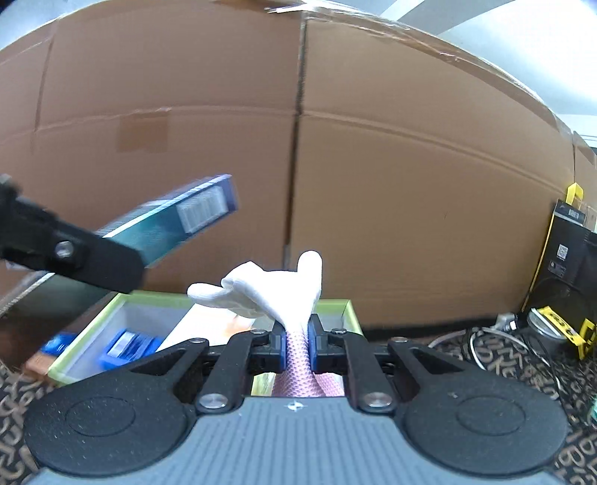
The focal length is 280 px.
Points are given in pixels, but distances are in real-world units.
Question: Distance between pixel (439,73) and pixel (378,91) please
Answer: 111mm

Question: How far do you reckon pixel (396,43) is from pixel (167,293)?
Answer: 436mm

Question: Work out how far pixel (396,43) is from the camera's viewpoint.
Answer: 267mm

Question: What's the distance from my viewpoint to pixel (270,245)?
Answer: 330mm

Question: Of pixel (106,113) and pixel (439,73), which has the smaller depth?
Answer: pixel (106,113)

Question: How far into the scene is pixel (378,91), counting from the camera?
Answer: 286mm

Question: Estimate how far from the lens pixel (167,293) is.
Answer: 316mm

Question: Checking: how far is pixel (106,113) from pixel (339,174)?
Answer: 293mm

